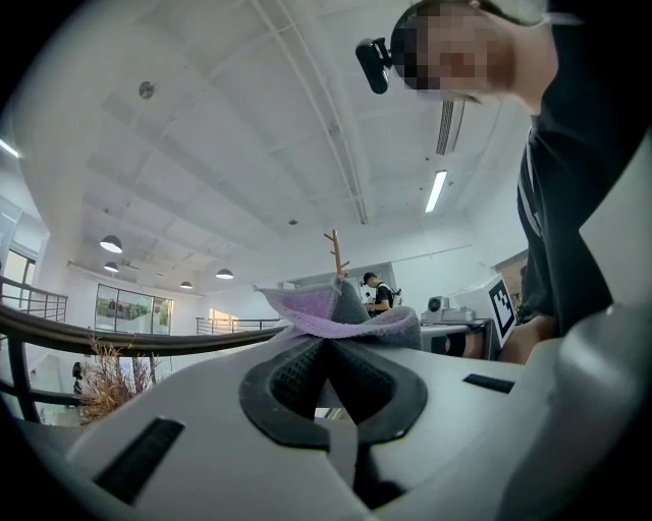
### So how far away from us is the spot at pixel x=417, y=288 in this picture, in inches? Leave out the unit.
141.6

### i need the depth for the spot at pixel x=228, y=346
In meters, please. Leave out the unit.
0.664

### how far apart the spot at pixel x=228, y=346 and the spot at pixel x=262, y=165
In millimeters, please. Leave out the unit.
2962

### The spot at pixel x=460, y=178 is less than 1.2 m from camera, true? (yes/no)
No

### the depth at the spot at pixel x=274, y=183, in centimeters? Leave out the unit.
299.9

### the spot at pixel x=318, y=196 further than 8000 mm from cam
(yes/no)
No

